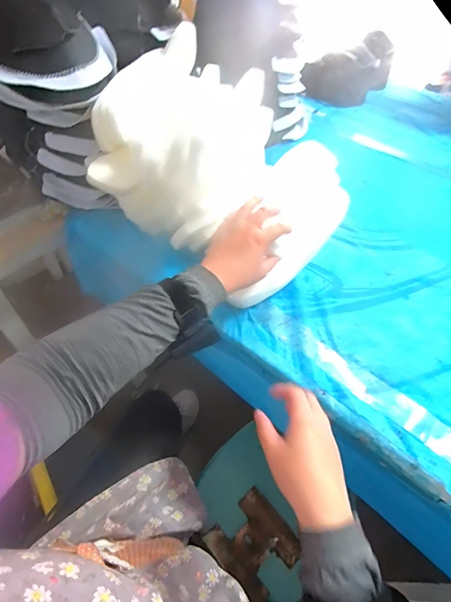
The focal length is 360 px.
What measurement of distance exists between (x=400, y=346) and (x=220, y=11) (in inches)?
29.93

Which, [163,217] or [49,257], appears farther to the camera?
[49,257]

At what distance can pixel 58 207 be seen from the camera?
0.74m

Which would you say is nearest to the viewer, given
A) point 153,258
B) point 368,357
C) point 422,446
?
point 422,446

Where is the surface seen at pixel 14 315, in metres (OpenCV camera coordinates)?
(-0.447, 0.031, 0.753)

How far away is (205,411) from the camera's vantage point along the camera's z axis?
125.8 cm

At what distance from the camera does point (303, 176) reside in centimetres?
61.5

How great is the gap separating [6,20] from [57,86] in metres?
0.09

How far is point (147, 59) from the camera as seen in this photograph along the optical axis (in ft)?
2.01

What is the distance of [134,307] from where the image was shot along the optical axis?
42.0 centimetres

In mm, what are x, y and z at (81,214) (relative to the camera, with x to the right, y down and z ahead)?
(-296, -178, 729)

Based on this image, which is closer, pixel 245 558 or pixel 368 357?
pixel 368 357

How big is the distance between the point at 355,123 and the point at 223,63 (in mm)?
489

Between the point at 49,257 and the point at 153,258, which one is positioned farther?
the point at 153,258

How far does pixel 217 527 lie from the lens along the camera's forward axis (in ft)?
2.18

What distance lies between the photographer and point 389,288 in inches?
25.64

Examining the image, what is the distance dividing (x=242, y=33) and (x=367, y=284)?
1.943 feet

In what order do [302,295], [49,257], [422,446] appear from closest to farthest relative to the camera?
[422,446] < [302,295] < [49,257]

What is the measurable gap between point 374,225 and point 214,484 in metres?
0.63

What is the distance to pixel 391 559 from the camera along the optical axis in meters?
0.99

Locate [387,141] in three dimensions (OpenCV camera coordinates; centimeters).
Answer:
(46.6, -45.9, 102.5)

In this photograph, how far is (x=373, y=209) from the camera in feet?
2.57

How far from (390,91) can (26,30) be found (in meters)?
1.15
